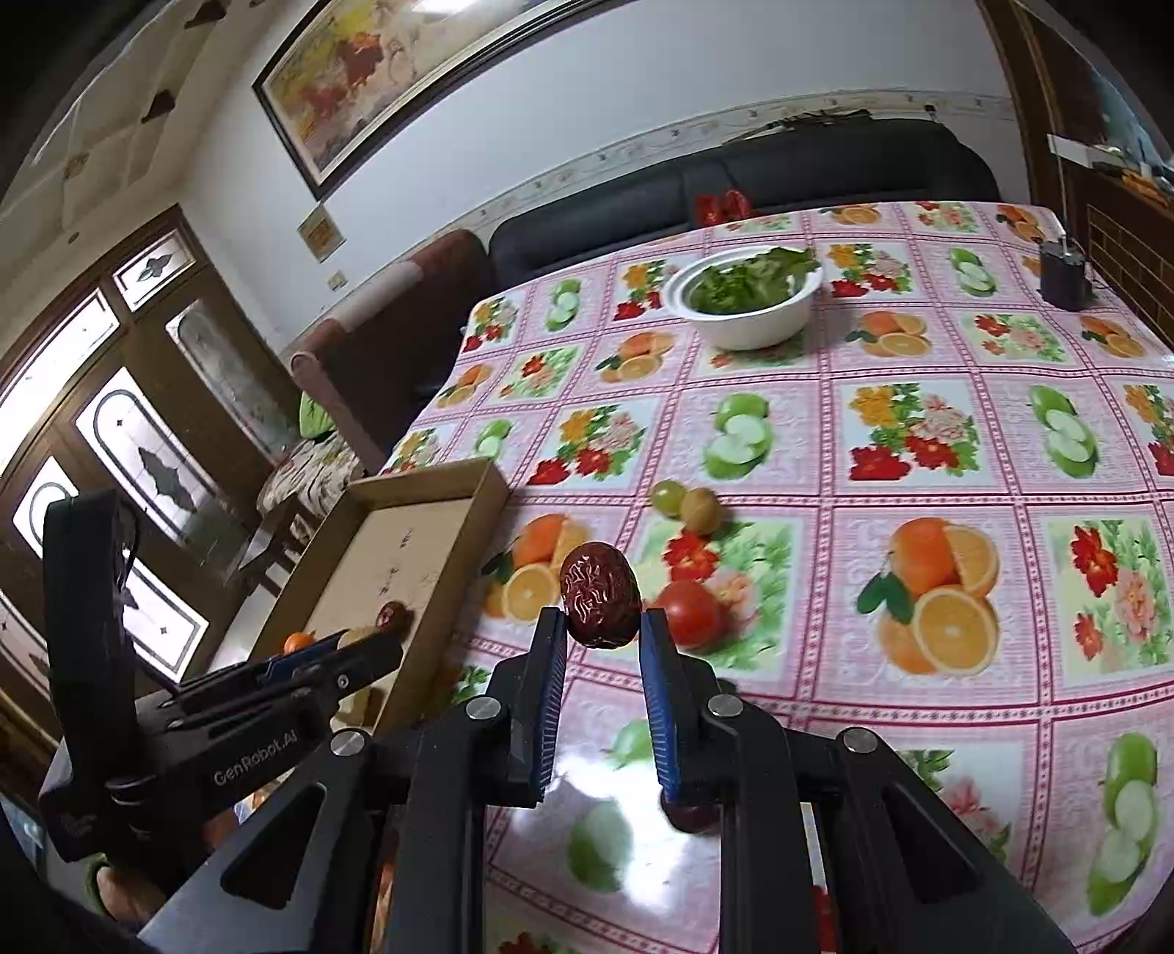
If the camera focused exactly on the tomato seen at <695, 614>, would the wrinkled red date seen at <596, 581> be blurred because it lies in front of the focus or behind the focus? in front of the focus
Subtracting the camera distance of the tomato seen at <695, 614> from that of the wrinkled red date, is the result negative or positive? negative
